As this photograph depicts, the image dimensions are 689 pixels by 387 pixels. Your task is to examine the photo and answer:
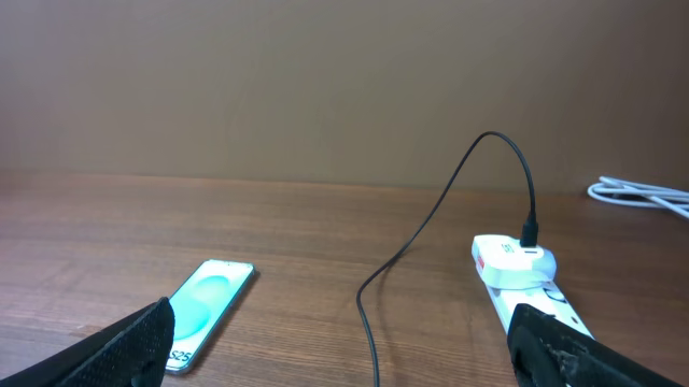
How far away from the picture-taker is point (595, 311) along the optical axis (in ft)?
1.14

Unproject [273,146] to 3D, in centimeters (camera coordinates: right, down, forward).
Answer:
(-12.4, -8.5, 64.7)

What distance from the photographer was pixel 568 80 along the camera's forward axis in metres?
0.52

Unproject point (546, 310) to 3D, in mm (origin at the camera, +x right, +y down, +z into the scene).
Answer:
(188, 108, 318)

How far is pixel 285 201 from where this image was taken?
0.59m

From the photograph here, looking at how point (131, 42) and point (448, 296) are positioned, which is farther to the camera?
point (131, 42)

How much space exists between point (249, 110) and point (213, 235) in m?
0.24

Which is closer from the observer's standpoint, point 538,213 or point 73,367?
point 73,367

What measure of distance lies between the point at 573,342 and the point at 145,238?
1.767 feet

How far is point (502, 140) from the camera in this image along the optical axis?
578 millimetres

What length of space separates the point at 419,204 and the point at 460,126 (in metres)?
0.15

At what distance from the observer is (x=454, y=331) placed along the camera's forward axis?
0.33 meters

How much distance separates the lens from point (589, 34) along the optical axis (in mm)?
492

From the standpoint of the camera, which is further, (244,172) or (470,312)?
(244,172)

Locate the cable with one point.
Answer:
(427, 219)

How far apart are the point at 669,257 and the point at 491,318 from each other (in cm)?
27.2

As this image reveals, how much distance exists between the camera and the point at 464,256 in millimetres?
438

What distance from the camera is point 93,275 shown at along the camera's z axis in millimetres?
419
